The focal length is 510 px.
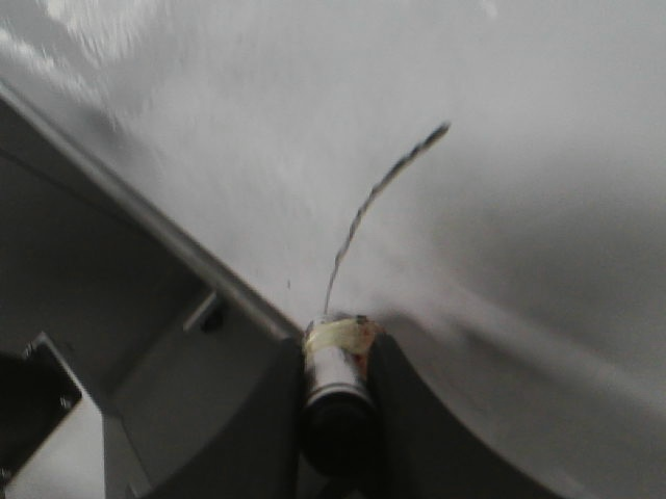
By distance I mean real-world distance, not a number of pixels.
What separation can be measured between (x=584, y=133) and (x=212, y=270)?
0.165m

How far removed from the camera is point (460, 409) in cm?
17.8

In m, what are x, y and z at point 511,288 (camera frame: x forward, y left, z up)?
(0.164, -0.056, -0.016)

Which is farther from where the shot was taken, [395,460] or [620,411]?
[620,411]

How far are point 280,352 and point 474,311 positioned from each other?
0.290ft

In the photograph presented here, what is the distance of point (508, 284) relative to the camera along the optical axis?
164mm

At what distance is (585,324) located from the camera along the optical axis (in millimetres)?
153

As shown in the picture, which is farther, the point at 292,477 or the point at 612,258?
the point at 612,258

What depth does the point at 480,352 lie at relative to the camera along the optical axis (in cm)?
17.1

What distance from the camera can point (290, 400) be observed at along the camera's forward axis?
8.5 cm

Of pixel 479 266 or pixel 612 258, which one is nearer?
pixel 612 258

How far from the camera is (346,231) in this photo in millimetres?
191

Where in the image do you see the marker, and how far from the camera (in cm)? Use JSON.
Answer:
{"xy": [335, 365], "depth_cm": 10.3}

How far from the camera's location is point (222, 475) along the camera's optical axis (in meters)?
0.065

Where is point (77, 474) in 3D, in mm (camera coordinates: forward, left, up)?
(403, 204, -185)

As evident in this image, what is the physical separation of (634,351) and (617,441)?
0.089 feet

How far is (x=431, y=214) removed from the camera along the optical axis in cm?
17.7

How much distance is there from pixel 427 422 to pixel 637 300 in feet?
0.320
